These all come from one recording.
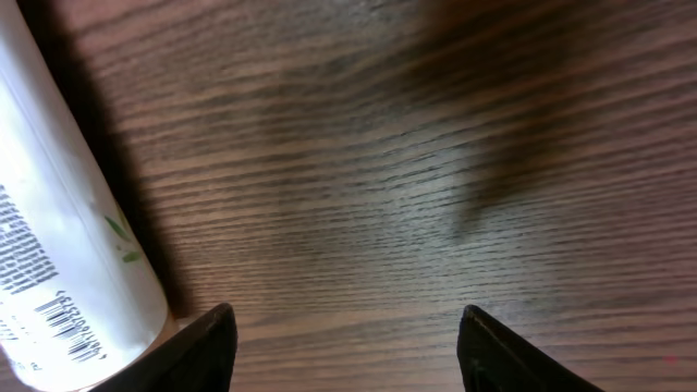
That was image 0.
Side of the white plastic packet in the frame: left.
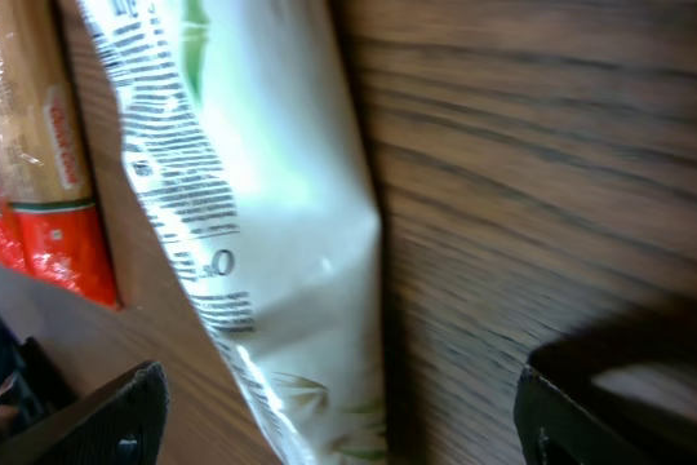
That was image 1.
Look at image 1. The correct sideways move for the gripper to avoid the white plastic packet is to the right.
